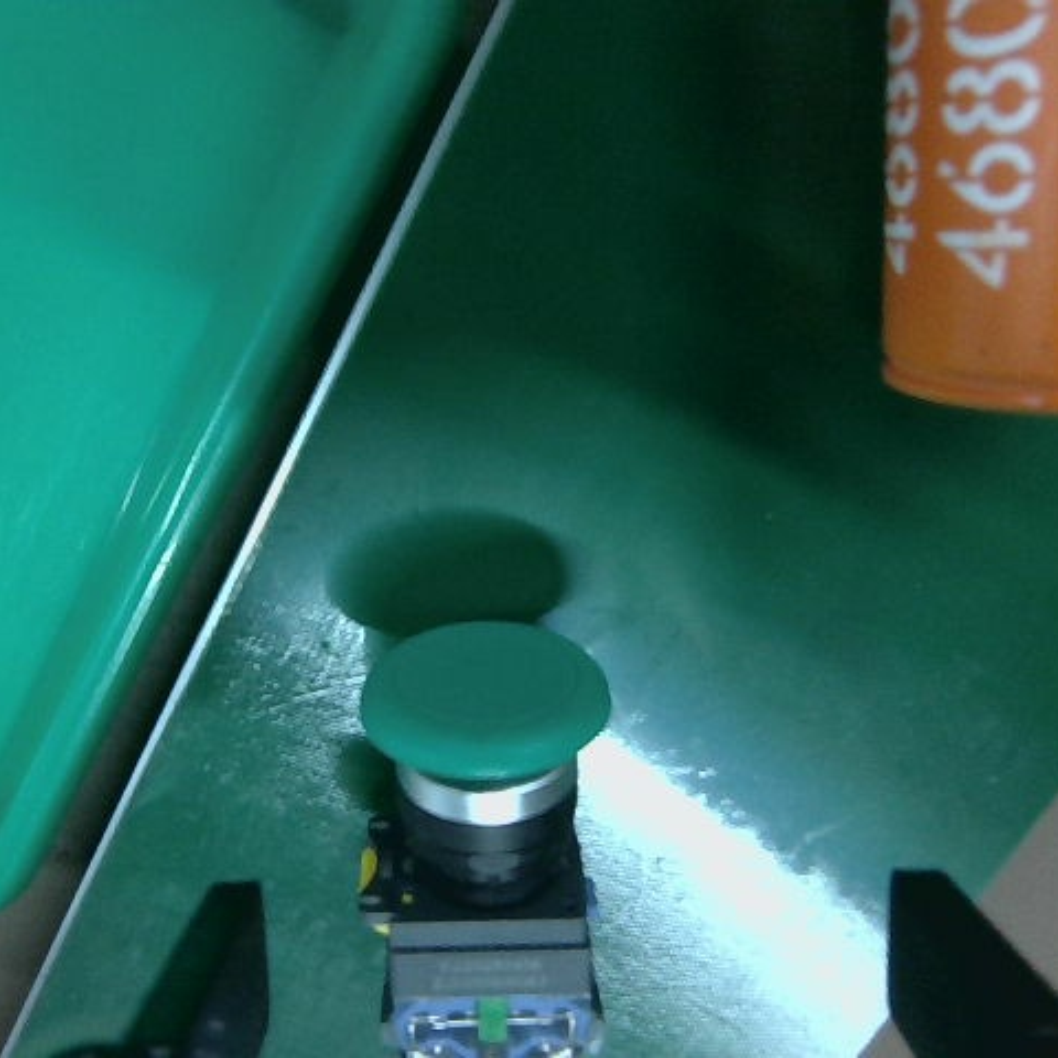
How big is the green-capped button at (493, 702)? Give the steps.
Actual span ≈ 3.7 cm
Endpoints: (362, 702), (609, 702)
Span in pixels = 609 - 362 = 247 px
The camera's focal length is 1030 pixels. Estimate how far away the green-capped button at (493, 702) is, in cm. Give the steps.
Depth = focal length · actual span / span in pixels = 1030 · 3.7 / 247 = 15.4 cm
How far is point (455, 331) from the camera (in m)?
0.158
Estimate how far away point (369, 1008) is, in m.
0.196
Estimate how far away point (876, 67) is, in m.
0.150
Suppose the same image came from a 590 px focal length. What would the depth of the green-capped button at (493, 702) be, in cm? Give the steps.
Depth = focal length · actual span / span in pixels = 590 · 3.7 / 247 = 8.8 cm
